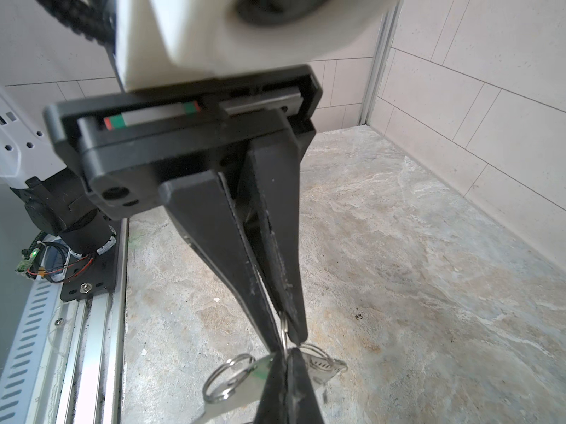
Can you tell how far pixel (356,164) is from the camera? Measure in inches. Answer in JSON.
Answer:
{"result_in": 25.3}
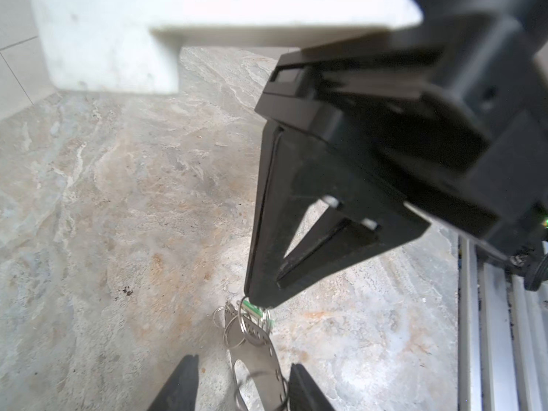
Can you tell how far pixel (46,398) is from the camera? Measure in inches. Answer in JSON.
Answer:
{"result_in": 6.8}
